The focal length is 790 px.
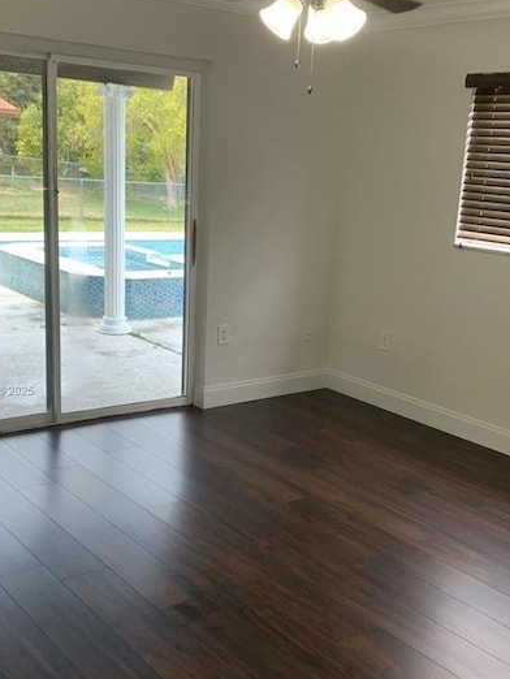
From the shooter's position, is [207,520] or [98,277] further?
[98,277]

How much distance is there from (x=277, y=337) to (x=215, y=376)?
544mm

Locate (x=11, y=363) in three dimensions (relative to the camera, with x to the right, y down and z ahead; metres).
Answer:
(-1.37, 0.14, 4.48)

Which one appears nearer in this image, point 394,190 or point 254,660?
point 254,660

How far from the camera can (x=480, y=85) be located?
4440mm

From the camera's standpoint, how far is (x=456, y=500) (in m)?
3.85

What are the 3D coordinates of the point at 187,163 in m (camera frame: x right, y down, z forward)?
(-0.40, -1.06, 4.86)

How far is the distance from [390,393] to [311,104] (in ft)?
6.37

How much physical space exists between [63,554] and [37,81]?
98.7 inches

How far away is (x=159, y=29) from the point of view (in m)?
4.49

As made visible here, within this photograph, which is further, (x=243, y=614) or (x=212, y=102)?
(x=212, y=102)

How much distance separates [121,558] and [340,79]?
138 inches

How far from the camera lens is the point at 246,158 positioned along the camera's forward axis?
496cm

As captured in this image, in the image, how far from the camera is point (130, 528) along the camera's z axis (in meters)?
3.36

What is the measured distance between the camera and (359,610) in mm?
2823

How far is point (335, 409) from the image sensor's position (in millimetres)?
5244

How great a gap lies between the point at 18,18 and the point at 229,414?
8.16 feet

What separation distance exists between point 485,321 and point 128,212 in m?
2.18

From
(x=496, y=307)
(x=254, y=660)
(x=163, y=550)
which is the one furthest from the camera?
(x=496, y=307)

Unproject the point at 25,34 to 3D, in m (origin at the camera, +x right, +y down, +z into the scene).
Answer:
(-1.14, -1.51, 4.07)

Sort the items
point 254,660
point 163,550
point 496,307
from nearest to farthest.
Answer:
point 254,660
point 163,550
point 496,307

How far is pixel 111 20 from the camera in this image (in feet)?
14.2

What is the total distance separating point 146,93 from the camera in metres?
4.64
